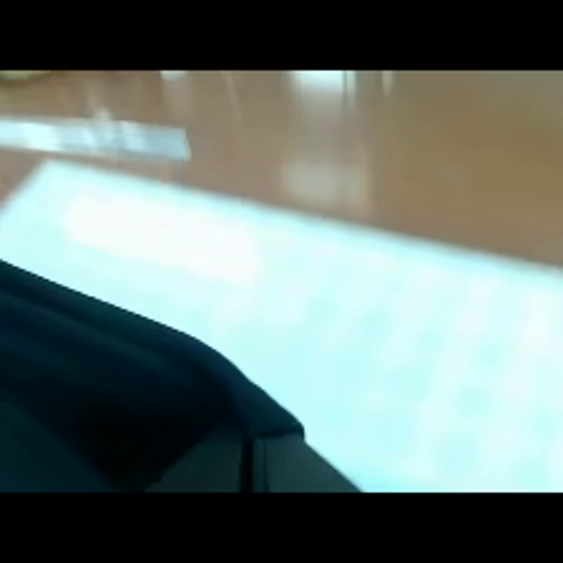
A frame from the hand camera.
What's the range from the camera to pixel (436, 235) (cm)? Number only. 84
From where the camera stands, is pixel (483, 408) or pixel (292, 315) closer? pixel (483, 408)
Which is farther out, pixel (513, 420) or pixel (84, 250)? pixel (84, 250)
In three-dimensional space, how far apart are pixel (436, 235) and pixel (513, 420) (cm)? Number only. 30
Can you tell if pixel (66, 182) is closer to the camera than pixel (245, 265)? No
